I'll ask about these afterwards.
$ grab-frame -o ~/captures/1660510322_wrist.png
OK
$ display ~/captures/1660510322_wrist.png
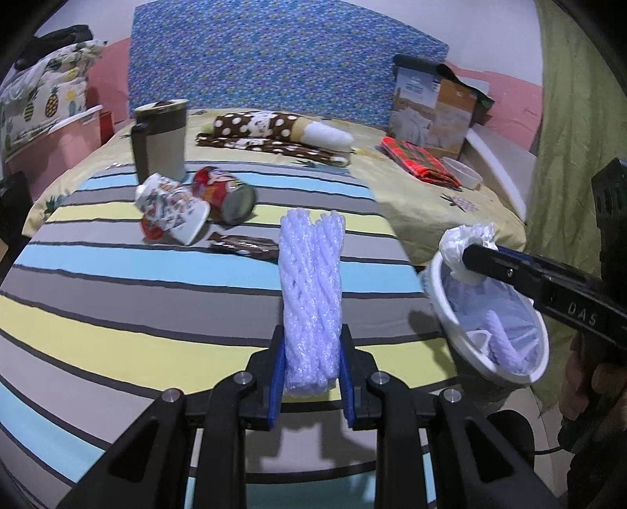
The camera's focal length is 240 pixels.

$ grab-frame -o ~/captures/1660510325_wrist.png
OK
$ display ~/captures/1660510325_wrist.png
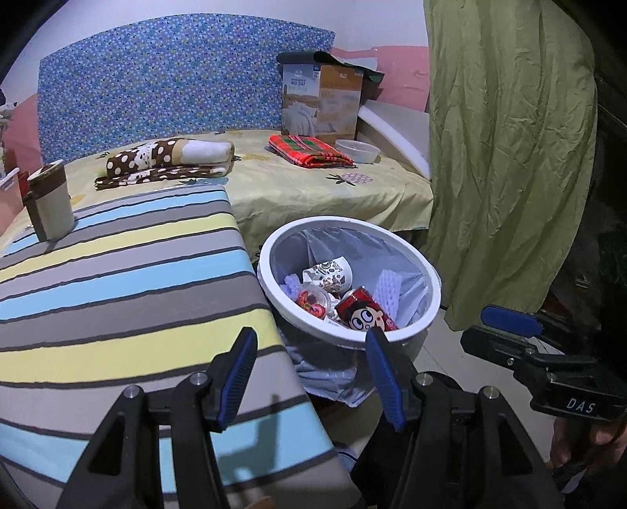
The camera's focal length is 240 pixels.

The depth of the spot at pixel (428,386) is 7 cm.
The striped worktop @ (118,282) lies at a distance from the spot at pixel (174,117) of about 132 cm.
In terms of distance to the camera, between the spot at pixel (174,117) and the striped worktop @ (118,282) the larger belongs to the spot at pixel (174,117).
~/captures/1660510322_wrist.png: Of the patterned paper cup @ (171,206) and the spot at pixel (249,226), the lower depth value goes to the patterned paper cup @ (171,206).
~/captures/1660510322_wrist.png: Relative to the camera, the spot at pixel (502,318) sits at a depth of 31 cm.
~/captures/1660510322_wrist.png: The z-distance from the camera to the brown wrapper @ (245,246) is 24 cm.
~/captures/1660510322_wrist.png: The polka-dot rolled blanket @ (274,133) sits 66 cm from the camera.
